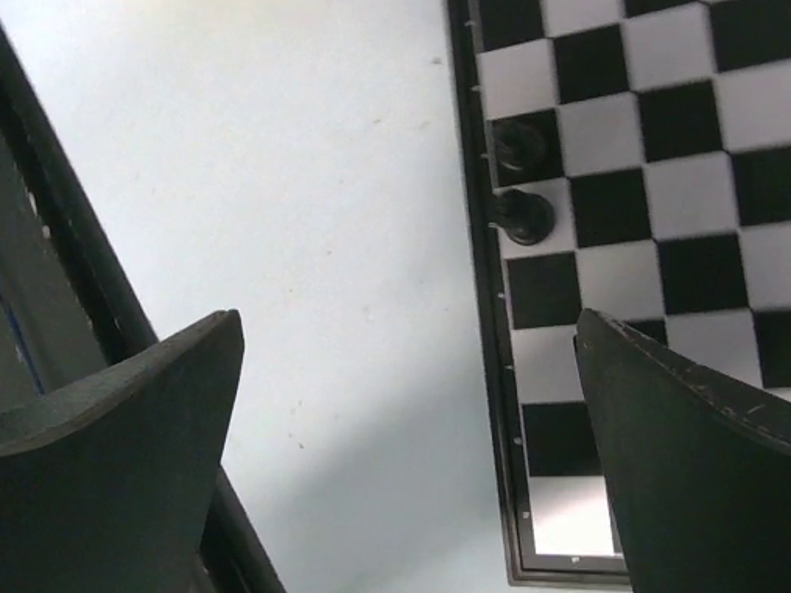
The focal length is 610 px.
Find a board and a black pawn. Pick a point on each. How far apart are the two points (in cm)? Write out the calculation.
Board: pixel (696, 56), depth ≈ 27.7 cm
Black pawn: pixel (523, 215), depth ≈ 28.2 cm
Offset across the image ≈ 10.7 cm
Depth offset = 28.2 - 27.7 = 0.5 cm
Total distance = √(offset across the image² + depth offset²) = √(10.7² + 0.5²) = 10.7 cm
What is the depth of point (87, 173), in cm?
42.4
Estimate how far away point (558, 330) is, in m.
0.290
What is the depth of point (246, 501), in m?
0.366
